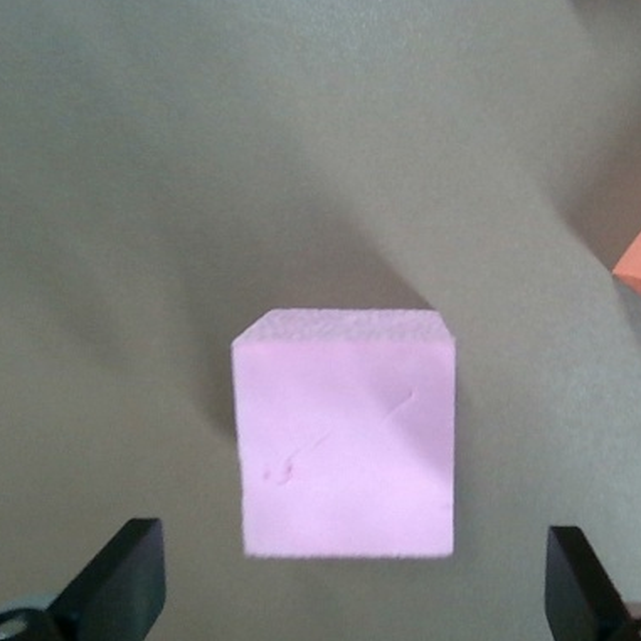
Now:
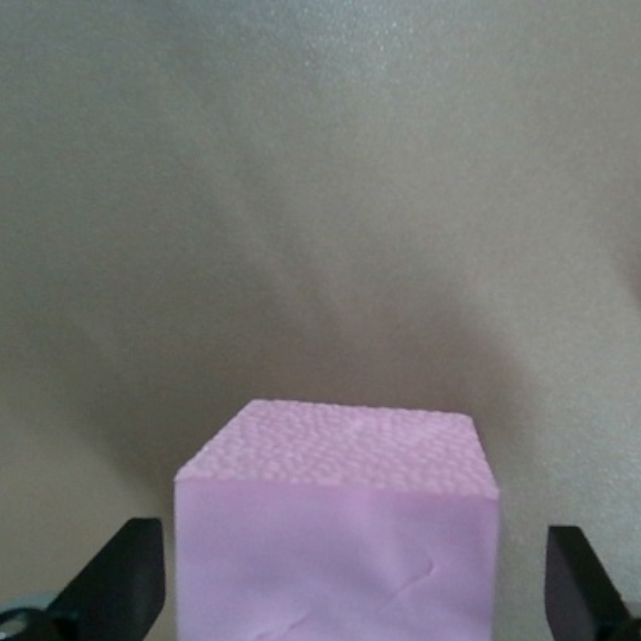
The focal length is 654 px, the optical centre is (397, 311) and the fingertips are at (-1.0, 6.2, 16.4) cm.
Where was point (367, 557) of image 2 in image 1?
[366, 392]
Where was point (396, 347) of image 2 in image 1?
[378, 262]
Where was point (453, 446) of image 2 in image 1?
[423, 324]
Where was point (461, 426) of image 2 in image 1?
[430, 315]
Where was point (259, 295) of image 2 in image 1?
[271, 228]
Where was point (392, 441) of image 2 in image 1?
[379, 323]
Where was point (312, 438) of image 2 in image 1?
[320, 324]
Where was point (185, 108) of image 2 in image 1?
[206, 88]
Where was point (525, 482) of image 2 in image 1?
[482, 359]
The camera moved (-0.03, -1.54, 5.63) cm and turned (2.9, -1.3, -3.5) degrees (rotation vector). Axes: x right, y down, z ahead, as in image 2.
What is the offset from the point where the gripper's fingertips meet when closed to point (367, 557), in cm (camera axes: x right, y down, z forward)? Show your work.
Match in image 1: (366, 392)
Lens distortion: small
Corrected for the turn = (366, 392) rotated by (-2.9, 1.3, 3.5) degrees = (375, 424)
Disparity in y = 424 − 557 = -133 px
Pixels from centre = 424 − 311 = 113 px
Depth = (focal length × move down − pixels from centre × move ahead) / disparity = (654 × (-1.54) − 113 × 5.63) / (-133) = (-1007.16 − 636.19) / (-133) = -1643.35 / (-133) = 12.4 cm
Right of the camera = (x − centre x) × depth / focal length = (367 − 397) × 12.4 / 654 = -0.6 cm
Down from the camera = (y − centre y) × depth / focal length = (557 − 311) × 12.4 / 654 = 4.7 cm
From the fingertips = (right, down, depth) − fingertips = (-0.6, 4.7, 12.4) − (-1.0, 6.2, 16.4) = (0.4, -1.5, -4.0) cm
If I closed now, would that point be between the fingertips? no
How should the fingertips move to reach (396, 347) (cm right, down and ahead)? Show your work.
Match in image 1: (378, 262)
Lens distortion: small
Corrected for the turn = (378, 262) rotated by (-2.9, 1.3, 3.5) degrees = (395, 295)
Disparity in y = 295 − 347 = -52 px
Pixels from centre = 295 − 311 = -16 px
Depth = (focal length × move down − pixels from centre × move ahead) / disparity = (654 × (-1.54) − (-16) × 5.63) / (-52) = (-1007.16 − (-90.08)) / (-52) = -917.08 / (-52) = 17.6 cm
Right of the camera = (x − centre x) × depth / focal length = (396 − 397) × 17.6 / 654 = 0.0 cm
Down from the camera = (y − centre y) × depth / focal length = (347 − 311) × 17.6 / 654 = 1.0 cm
From the fingertips = (right, down, depth) − fingertips = (0.0, 1.0, 17.6) − (-1.0, 6.2, 16.4) = (1.0, -5.2, 1.2) cm
If I closed now, would that point be between the fingertips? no
